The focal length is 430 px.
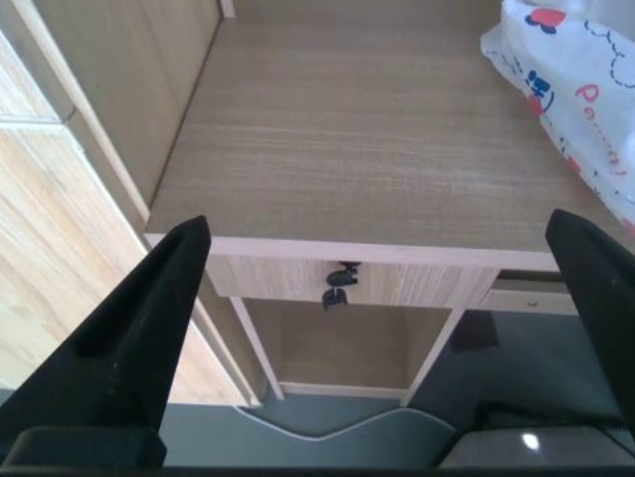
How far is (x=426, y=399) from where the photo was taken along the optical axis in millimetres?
943

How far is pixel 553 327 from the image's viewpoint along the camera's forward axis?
102.8 cm

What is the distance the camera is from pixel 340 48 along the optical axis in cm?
50.1

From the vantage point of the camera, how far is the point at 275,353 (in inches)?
31.54

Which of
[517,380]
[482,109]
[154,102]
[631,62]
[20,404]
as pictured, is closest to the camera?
[20,404]

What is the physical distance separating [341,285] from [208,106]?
8.92 inches

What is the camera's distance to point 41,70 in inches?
9.96

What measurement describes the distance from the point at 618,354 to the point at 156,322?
0.10m

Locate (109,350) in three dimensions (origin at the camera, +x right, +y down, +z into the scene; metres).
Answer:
(-0.041, 0.022, 0.087)

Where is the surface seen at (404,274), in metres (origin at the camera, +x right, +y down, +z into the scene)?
(0.086, 0.036, 0.418)

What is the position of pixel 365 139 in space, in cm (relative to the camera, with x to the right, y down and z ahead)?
(4.8, -9.5, 41.7)

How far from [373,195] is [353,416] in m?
0.70

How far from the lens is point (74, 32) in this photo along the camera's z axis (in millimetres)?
268

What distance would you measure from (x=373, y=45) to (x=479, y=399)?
78.6 centimetres

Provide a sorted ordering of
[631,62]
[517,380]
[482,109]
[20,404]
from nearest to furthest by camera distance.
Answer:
[20,404] → [631,62] → [482,109] → [517,380]

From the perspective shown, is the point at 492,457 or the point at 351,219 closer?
the point at 351,219

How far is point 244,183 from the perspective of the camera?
387 millimetres

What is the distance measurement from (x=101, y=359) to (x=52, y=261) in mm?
400

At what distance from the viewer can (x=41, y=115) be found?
0.884 feet

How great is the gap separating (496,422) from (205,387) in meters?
0.62

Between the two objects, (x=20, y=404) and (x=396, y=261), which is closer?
(x=20, y=404)

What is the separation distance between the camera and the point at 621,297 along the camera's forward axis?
0.09 metres

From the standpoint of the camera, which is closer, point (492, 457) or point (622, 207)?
point (622, 207)
